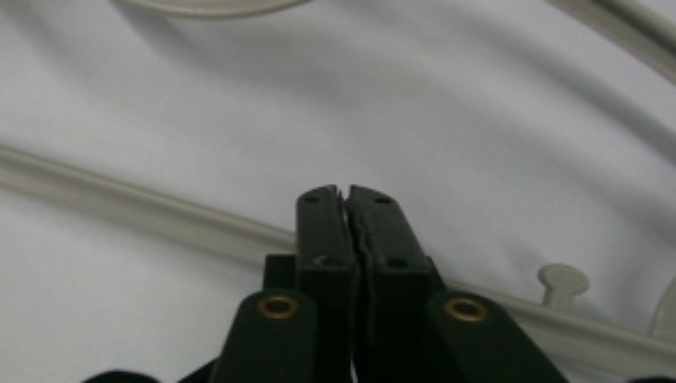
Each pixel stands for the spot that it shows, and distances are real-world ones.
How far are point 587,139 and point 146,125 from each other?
0.13m

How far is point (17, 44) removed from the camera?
155 millimetres

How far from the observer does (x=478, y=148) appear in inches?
5.96

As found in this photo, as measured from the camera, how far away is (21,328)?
120mm

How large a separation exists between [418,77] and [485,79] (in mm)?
21

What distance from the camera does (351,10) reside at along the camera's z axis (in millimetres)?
169

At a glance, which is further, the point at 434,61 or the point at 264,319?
the point at 434,61

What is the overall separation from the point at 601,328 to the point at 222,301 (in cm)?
8.2

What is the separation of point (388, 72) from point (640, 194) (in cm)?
8.1

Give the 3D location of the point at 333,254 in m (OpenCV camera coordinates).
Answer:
(-0.001, 0.010, 0.079)

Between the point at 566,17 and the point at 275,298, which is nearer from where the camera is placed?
the point at 275,298

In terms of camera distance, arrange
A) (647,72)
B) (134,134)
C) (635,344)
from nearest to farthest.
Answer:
(635,344) → (134,134) → (647,72)

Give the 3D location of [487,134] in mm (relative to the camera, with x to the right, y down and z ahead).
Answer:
(44, -17, 153)

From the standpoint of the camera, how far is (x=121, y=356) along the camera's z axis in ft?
0.40

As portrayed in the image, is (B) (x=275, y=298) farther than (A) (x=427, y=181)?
No

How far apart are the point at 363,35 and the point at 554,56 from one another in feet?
0.20

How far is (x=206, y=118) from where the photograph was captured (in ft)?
0.48

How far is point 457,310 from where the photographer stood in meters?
0.07

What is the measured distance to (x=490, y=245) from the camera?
0.14m

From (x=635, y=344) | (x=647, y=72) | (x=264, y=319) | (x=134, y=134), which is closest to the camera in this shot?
(x=264, y=319)

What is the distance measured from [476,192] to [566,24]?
72 millimetres

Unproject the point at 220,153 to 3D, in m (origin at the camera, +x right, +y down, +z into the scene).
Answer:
(-0.035, -0.011, 0.145)

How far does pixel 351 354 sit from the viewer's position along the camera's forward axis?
0.255 feet
